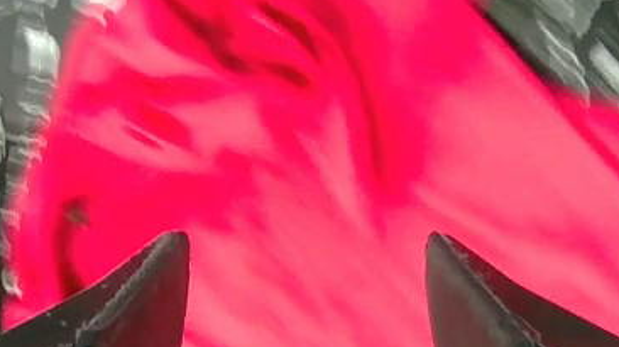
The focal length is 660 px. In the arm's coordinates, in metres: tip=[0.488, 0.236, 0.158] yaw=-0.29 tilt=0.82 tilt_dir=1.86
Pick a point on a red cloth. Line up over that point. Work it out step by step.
Red cloth: at (300, 99)
Spot straight below the gripper: (486, 144)
Offset right in the picture: about -0.075 m
Offset up in the picture: about 0.017 m
Picture right, in the arm's axes = (cos(yaw), sin(yaw)) = (cos(-0.29), sin(-0.29)) = (0.958, -0.286)
Picture up, in the arm's axes = (-sin(yaw), cos(yaw)) = (0.286, 0.958)
Move = offset right * picture right + offset up * picture up = -0.075 * (0.958, -0.286) + 0.017 * (0.286, 0.958) = (-0.067, 0.038) m
Target = tip + move = (0.488, 0.236) + (-0.067, 0.038) = (0.421, 0.274) m
Distance to move = sqrt((-0.067)^2 + 0.038^2) = 0.077 m
Lined up to begin with (within 0.02 m)? 0.077 >= 0.02, so no
